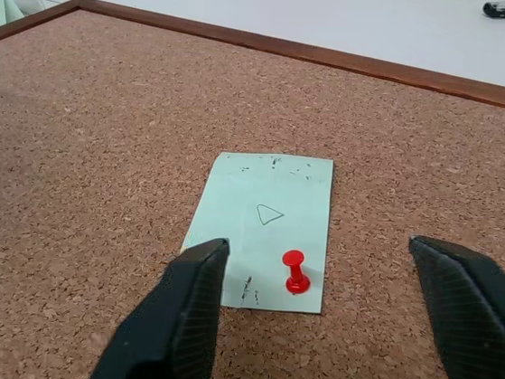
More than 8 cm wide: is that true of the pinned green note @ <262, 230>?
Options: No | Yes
No
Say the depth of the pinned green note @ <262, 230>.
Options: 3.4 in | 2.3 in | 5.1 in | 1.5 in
5.1 in
